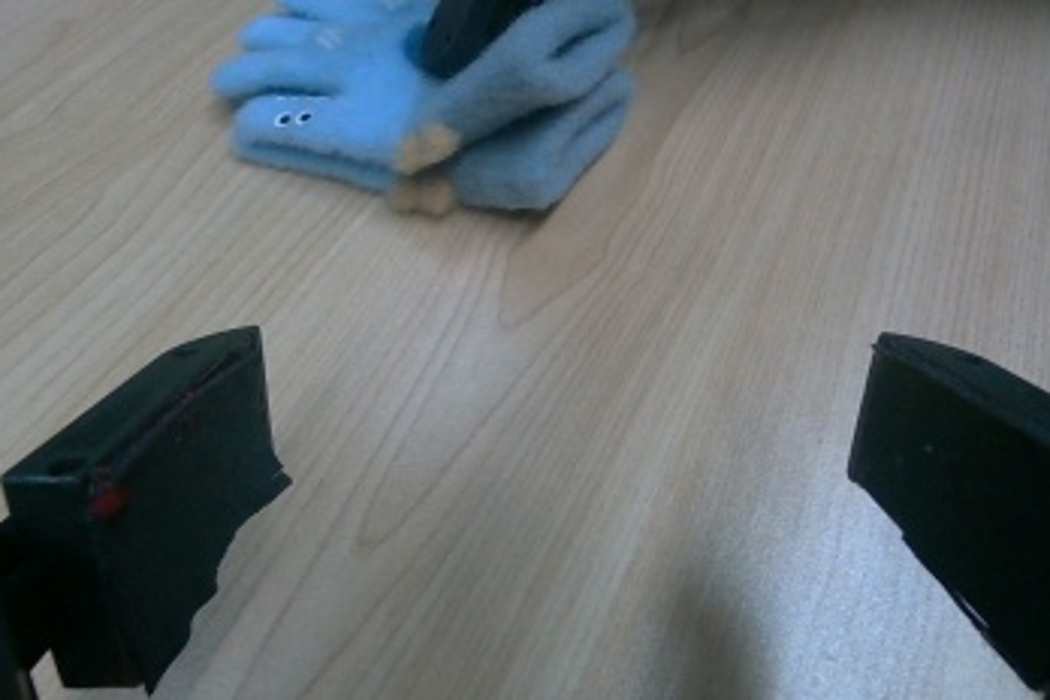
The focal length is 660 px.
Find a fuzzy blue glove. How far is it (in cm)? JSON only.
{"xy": [348, 116], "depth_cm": 18.2}
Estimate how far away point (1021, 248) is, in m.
0.161
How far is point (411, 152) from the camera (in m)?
0.165
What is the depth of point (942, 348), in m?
0.083
